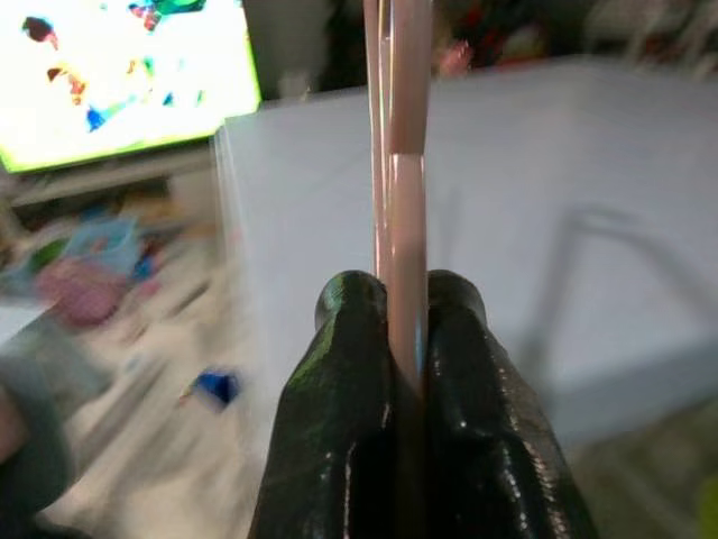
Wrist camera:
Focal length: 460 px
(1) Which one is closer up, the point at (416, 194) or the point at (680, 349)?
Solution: point at (416, 194)
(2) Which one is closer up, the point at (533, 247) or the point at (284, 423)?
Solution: point at (284, 423)
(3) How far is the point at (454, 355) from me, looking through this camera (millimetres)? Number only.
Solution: 66
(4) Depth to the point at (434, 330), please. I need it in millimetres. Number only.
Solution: 73
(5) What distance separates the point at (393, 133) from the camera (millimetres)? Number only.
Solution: 80
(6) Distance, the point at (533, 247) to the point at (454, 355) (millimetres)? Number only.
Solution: 283
